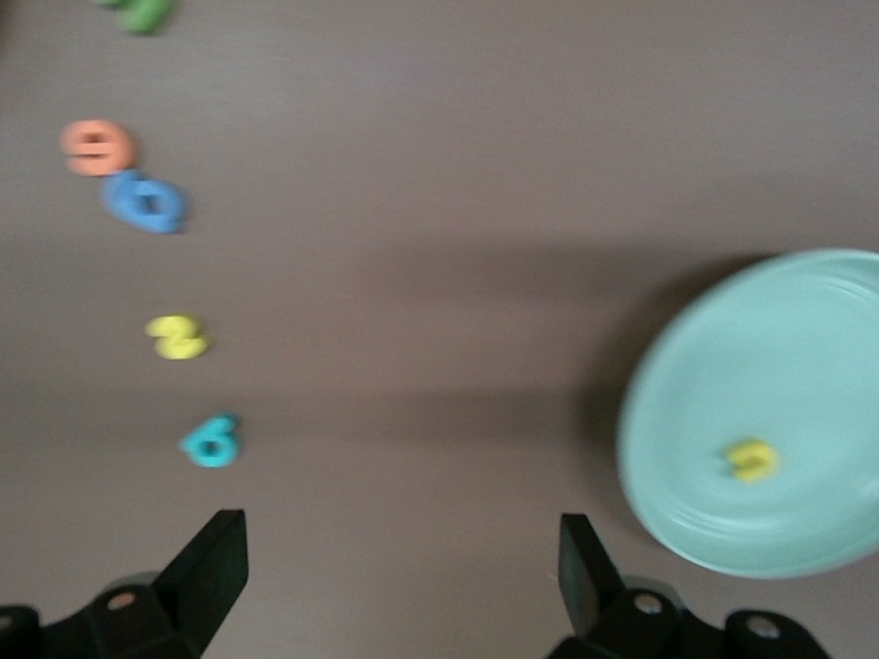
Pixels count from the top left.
How far is the green plate seen at x=771, y=360 from the end of the gripper fingers, in meters?

0.243 metres.

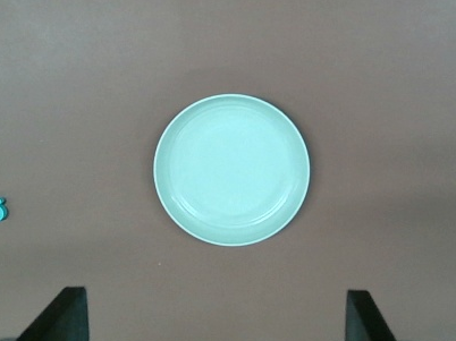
How far is the blue plate seen at x=230, y=160 from the end of the gripper fingers, in meters?

0.415 metres.

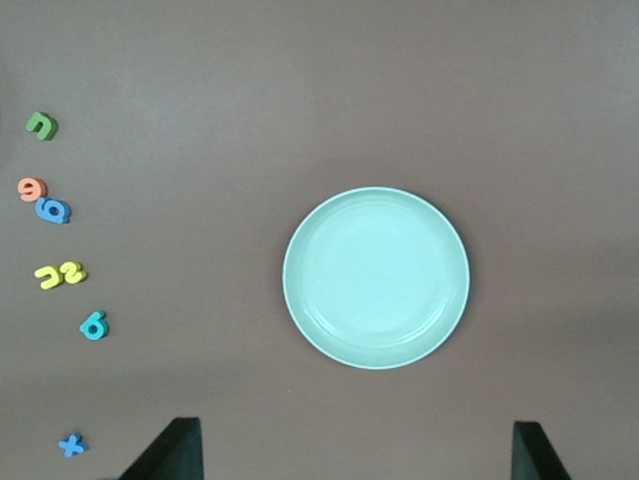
How far is the blue plate seen at x=376, y=266 from the end of the gripper fingers, in meters?

0.417 metres.

